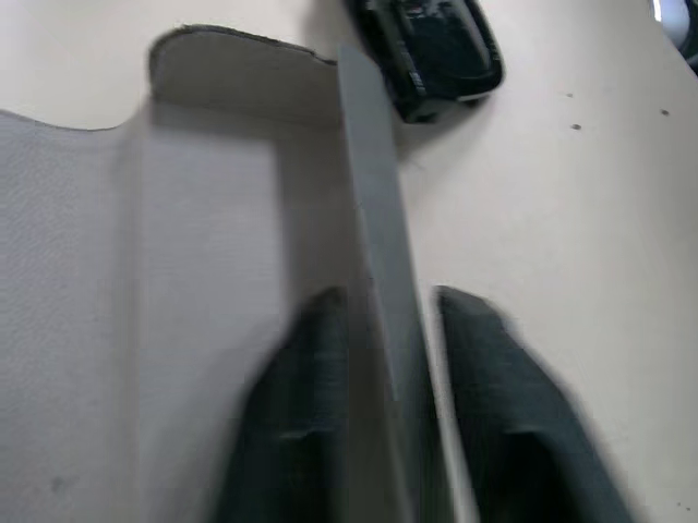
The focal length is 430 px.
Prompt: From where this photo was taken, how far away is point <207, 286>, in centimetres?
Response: 10.3 centimetres.

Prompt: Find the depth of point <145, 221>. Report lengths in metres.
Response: 0.101 metres.

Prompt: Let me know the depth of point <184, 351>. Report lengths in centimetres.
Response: 9.3 centimetres.

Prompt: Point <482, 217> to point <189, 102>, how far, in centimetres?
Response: 9.1 centimetres.

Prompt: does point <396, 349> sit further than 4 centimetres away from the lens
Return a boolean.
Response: True

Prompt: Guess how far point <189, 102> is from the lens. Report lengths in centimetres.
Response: 12.0 centimetres.

